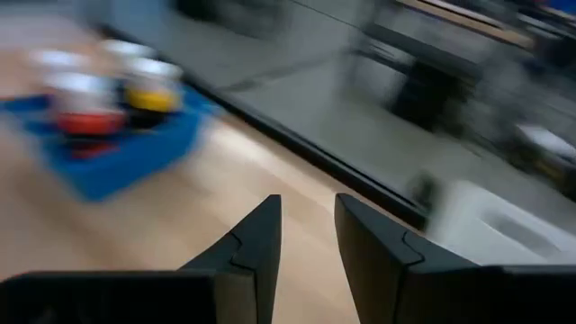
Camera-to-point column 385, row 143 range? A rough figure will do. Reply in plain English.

From the viewpoint of this photo, point column 385, row 143 is 7 ft away.

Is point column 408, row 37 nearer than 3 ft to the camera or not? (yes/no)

no

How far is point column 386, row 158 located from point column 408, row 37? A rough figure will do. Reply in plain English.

As the crow flies, point column 386, row 158 to point column 408, row 37 is 4 ft.

